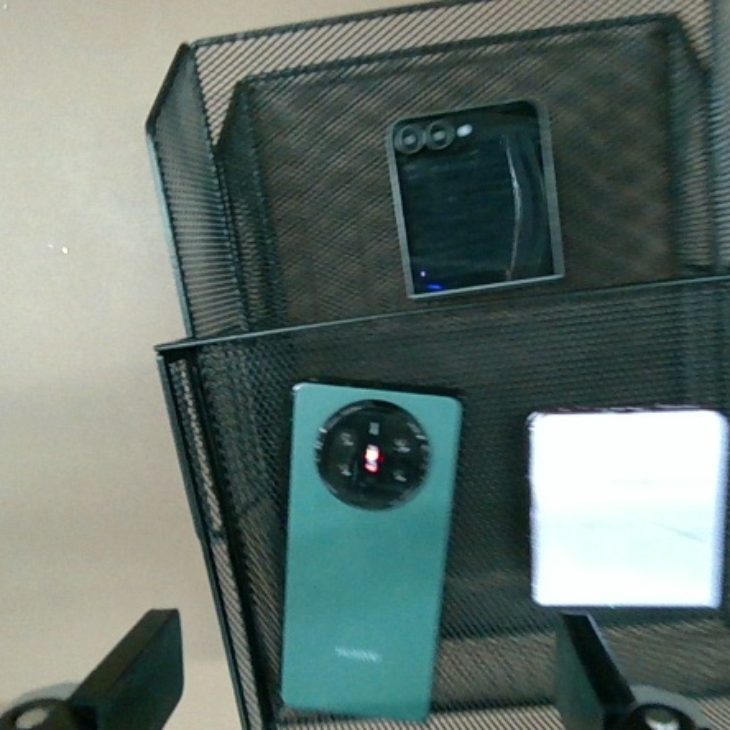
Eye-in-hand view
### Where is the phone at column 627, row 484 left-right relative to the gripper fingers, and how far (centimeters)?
right by 9.5 cm

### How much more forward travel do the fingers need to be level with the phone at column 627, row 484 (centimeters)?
approximately 9.0 cm

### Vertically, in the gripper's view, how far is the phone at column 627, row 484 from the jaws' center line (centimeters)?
up by 1.5 cm

